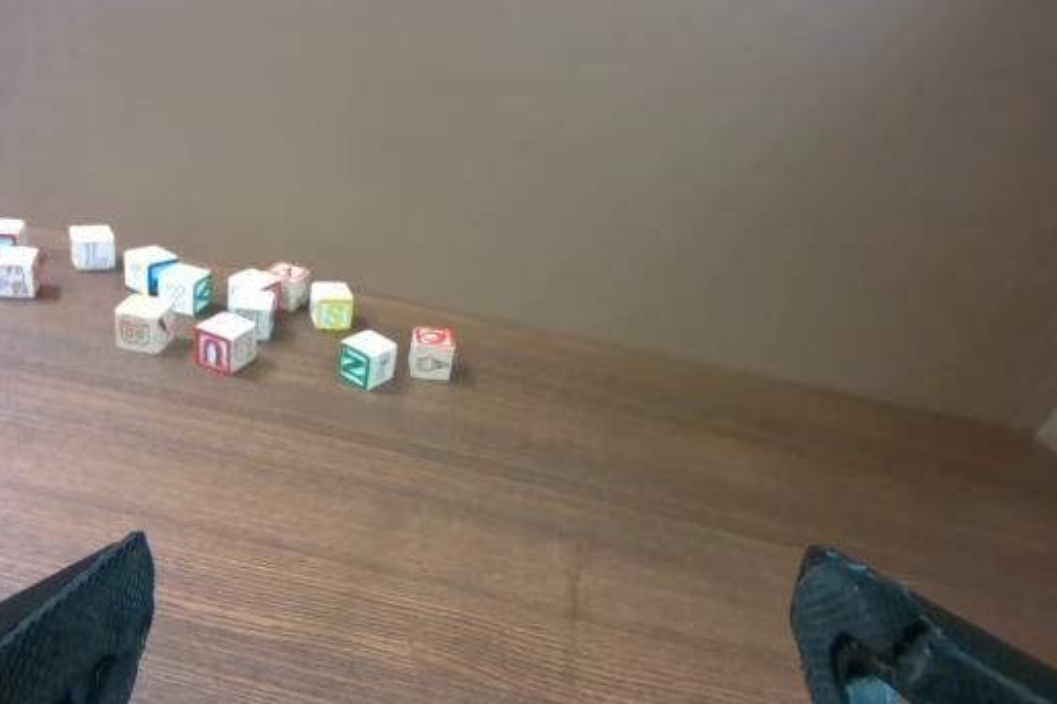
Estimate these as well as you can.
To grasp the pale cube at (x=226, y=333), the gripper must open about 3.9 centimeters.
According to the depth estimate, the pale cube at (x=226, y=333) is 45.3 centimeters from the camera.
